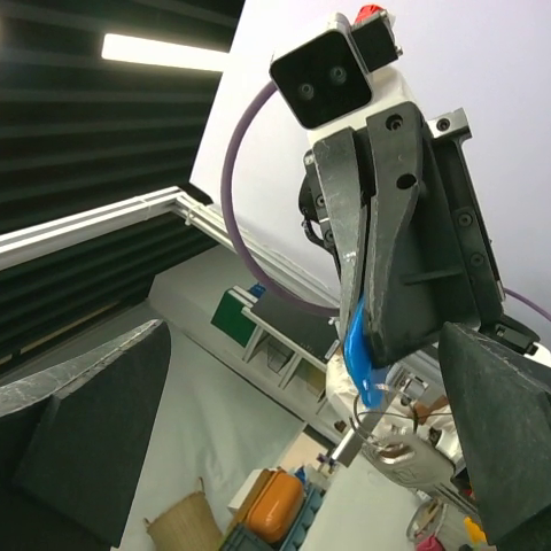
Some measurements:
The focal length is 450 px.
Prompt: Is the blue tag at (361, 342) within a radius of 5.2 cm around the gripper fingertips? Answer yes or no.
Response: yes

